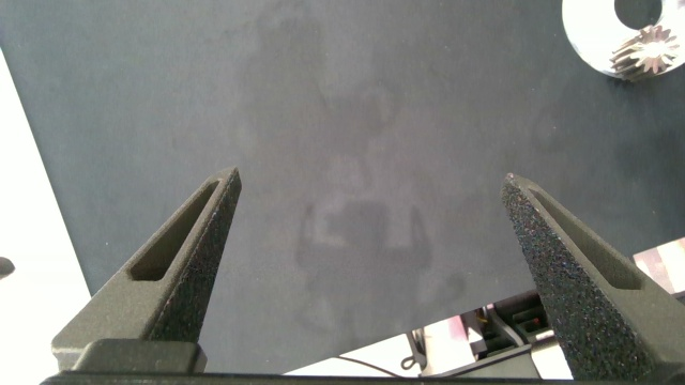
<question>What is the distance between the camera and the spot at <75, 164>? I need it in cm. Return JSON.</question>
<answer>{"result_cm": 35.8}</answer>
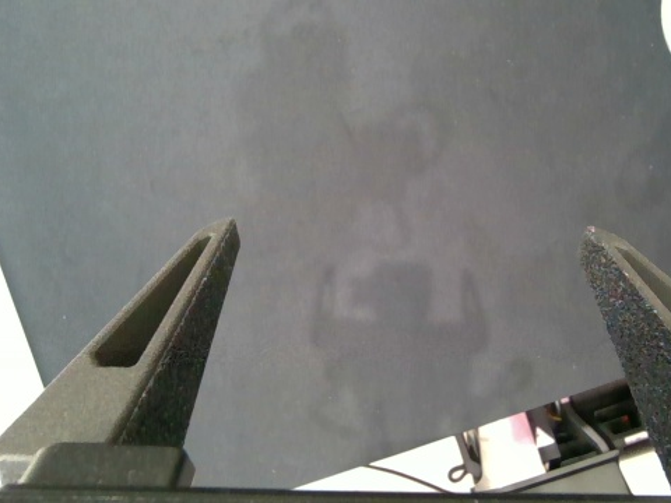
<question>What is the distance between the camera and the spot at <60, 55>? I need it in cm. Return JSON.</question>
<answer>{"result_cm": 37.1}</answer>
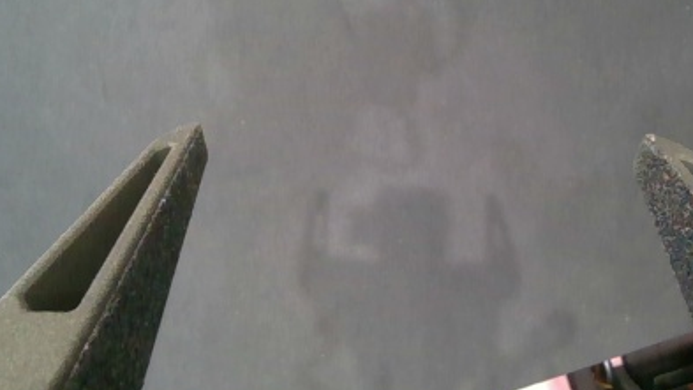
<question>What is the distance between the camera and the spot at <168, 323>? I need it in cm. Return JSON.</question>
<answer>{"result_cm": 37.3}</answer>
